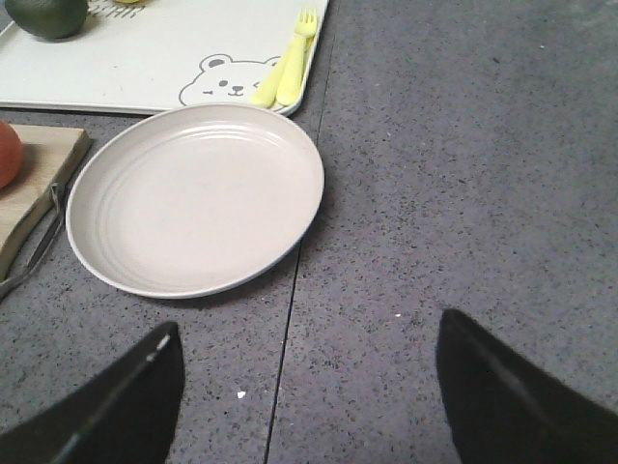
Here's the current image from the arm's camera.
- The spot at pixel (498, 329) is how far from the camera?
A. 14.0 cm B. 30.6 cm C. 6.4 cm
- B. 30.6 cm
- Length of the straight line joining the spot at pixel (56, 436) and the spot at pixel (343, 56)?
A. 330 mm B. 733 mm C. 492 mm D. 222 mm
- C. 492 mm
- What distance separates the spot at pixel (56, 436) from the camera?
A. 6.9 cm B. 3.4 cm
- A. 6.9 cm
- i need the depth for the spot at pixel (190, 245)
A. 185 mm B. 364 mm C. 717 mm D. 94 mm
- B. 364 mm
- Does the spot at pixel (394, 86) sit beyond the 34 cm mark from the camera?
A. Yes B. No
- A. Yes
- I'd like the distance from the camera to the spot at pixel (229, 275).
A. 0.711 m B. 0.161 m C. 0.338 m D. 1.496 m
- C. 0.338 m
